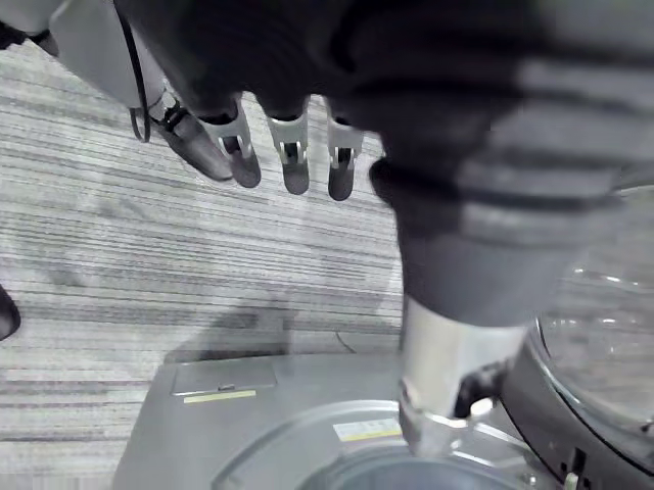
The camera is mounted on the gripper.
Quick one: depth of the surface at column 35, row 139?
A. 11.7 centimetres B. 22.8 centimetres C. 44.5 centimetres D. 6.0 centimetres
C
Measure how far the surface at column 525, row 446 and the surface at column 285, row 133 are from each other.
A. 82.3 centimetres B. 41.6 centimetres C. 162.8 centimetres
B
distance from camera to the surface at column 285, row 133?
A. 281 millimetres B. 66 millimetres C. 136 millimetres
C
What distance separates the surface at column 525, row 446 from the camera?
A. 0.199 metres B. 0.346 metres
B
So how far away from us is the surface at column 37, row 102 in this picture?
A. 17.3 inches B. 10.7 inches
A
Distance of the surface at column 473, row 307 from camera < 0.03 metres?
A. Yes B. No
B
